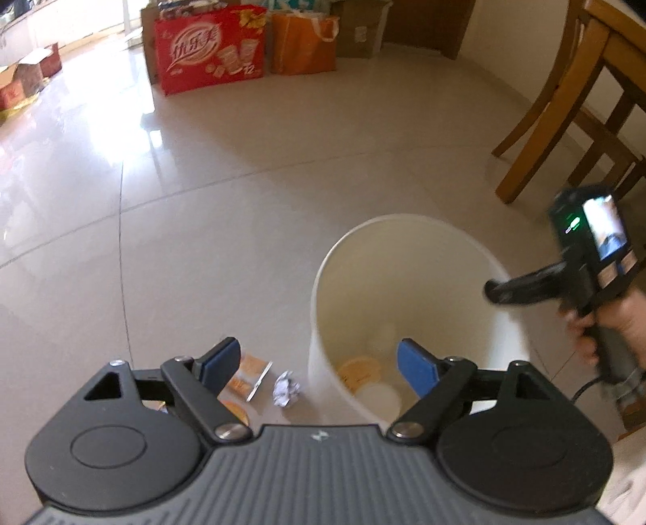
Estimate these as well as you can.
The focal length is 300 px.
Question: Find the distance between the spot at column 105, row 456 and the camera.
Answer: 40 mm

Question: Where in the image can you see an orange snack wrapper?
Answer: column 246, row 374

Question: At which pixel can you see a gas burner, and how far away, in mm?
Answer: not in this picture

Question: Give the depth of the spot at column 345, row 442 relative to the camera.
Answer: 58 mm

